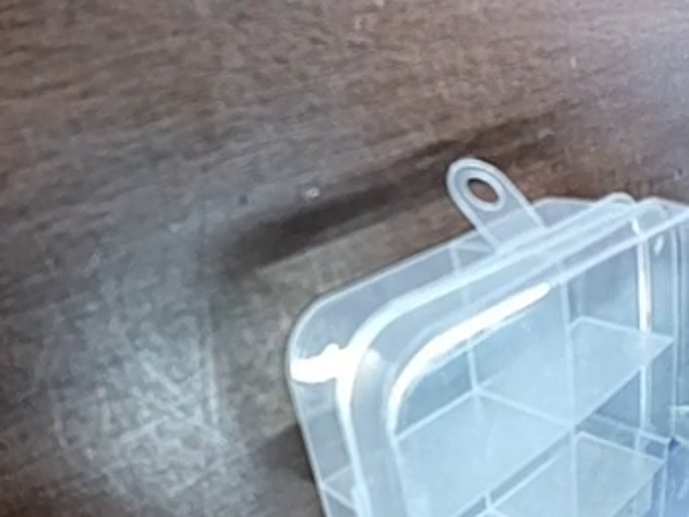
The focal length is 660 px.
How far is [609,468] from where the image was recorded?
108mm

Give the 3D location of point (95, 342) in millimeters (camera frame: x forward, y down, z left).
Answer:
(67, 9, 27)

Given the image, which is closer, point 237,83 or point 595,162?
point 237,83

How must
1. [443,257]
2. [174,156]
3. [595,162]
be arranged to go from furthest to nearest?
[595,162] → [443,257] → [174,156]

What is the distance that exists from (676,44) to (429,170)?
8.5 centimetres

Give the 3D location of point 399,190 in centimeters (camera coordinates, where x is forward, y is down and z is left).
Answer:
(9.0, -0.9, -0.8)

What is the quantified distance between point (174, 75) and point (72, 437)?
41mm

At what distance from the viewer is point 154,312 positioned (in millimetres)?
71

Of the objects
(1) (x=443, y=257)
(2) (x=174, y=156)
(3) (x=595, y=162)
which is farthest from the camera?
(3) (x=595, y=162)

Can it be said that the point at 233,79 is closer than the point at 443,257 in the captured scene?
Yes

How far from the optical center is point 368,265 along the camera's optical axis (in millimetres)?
88

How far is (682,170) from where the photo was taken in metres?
0.141

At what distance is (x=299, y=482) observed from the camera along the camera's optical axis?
8.6 cm

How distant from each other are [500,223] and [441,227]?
0.011m

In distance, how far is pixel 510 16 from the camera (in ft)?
0.327

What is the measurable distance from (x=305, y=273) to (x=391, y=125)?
2.3cm

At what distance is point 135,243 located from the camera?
6.9 cm

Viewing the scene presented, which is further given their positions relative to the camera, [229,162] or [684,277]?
[684,277]

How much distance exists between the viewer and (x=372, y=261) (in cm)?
8.9

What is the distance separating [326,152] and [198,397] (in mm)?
34

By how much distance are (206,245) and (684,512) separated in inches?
4.15

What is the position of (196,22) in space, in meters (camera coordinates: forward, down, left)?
(0.070, -0.026, 0.016)

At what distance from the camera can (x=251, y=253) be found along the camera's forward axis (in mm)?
78
